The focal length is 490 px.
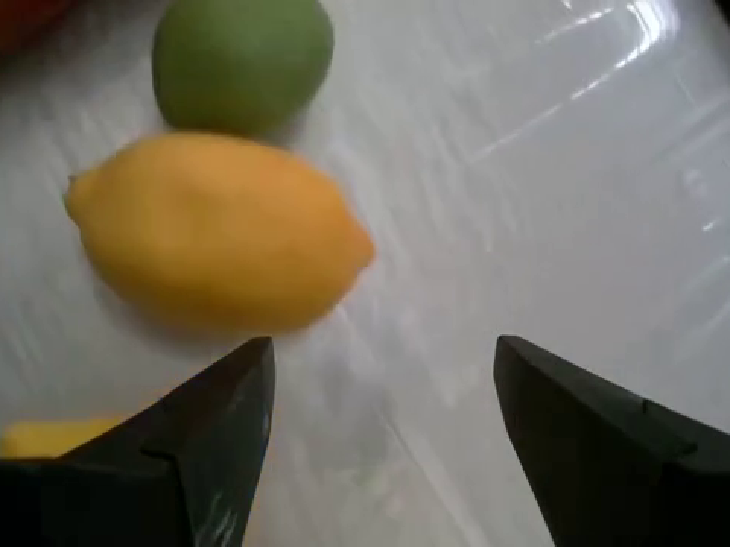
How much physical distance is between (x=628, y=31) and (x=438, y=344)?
0.642 ft

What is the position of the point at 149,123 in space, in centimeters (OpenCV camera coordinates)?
(-7.6, -5.3, 16.7)

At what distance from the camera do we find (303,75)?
0.507 ft

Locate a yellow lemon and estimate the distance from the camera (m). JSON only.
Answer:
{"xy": [219, 228], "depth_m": 0.121}

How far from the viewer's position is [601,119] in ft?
0.799

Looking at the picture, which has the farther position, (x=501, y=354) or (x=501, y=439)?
(x=501, y=439)

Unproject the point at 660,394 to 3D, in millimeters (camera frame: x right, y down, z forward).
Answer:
(134, 55, 231)

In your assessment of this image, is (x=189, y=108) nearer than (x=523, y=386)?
No

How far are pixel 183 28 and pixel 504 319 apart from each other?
15.9 centimetres

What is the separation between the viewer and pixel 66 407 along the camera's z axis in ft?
0.474

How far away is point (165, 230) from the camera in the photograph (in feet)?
0.392

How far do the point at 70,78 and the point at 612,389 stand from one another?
18.1cm

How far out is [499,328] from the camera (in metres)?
0.206

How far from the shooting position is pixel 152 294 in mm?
126

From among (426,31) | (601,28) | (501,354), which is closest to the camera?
(501,354)

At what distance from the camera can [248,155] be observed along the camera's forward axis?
126mm

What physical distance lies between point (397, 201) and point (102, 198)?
0.111 meters

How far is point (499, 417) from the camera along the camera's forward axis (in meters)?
0.200
